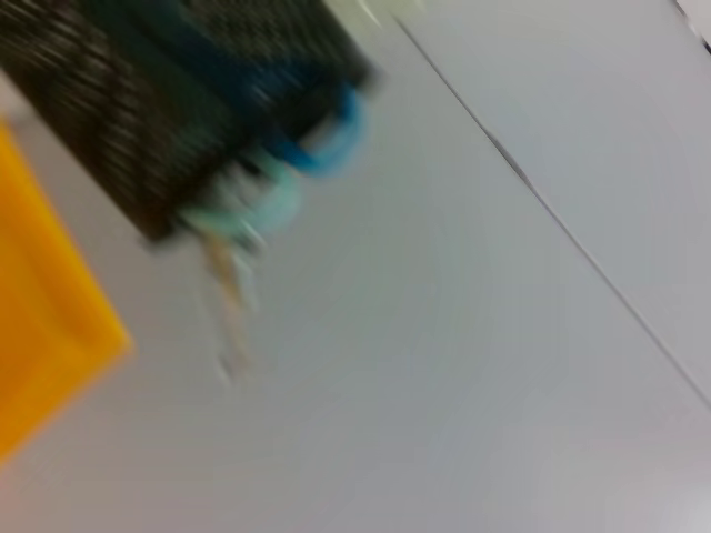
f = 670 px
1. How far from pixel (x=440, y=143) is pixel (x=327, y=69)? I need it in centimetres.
30.3cm or so.
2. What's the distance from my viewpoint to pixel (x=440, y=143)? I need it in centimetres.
It's 46.1cm away.
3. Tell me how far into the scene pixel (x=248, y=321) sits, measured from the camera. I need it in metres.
It's 0.346m away.
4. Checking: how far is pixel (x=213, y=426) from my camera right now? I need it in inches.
Depth: 12.7in.
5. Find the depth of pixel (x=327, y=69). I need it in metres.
Pixel (x=327, y=69) sits about 0.167m away.
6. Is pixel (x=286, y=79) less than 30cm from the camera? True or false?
True.
